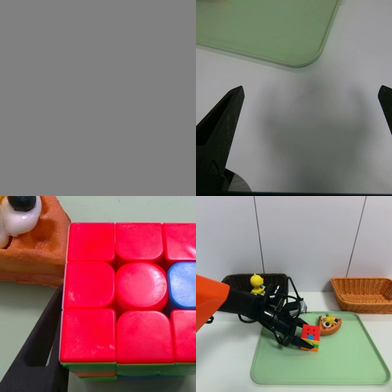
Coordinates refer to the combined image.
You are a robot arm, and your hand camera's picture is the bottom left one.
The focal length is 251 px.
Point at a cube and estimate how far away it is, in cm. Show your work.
Location: (142, 296)
Endpoints: (115, 287), (167, 286)
Size in pixels = sqrt((167 - 115)^2 + (287 - 286)^2) = 52 px
Physical size ≈ 1.9 cm
Distance = focal length * physical size / size in pixels = 251 * 1.9 / 52 = 9.2 cm
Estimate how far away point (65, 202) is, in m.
0.184
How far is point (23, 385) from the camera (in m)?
0.078
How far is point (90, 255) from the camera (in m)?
0.098
